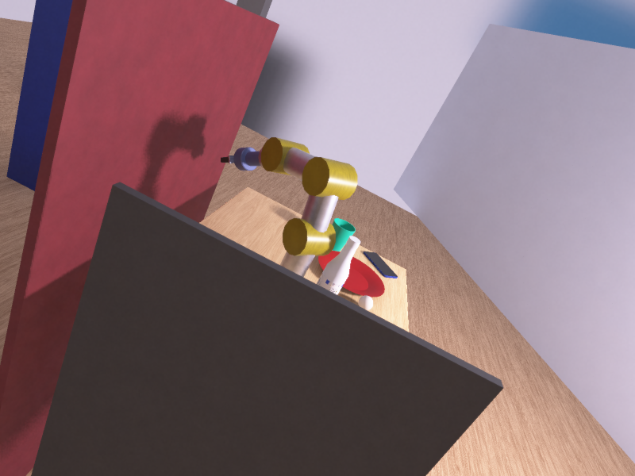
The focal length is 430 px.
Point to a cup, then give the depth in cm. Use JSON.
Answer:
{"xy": [342, 232], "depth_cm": 144.8}

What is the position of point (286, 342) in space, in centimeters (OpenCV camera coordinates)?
(-5.4, 17.9, 73.2)

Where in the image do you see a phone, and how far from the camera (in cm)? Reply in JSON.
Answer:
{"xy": [380, 265], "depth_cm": 154.6}

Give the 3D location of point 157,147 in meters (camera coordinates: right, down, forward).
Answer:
(-0.381, -0.216, 1.016)

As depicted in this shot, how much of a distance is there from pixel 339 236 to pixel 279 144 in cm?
47.7

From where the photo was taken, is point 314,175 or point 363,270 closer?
point 314,175

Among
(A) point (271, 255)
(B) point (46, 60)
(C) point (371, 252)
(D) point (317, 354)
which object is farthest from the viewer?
(B) point (46, 60)

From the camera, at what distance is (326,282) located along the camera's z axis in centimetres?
104.5

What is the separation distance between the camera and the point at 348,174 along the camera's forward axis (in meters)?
0.971

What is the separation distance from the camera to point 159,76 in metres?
0.865

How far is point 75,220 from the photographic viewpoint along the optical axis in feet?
2.738

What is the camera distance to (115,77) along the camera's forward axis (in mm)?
732

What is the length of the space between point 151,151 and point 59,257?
1.017 feet

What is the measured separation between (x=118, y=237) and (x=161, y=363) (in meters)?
0.253

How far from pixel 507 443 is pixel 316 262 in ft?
6.158

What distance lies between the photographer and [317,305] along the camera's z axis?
2.282ft

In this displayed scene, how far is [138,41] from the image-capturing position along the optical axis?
744 millimetres

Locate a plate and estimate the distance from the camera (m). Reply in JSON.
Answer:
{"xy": [358, 277], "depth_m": 1.391}

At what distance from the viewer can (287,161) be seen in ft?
3.481

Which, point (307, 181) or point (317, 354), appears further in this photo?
point (307, 181)
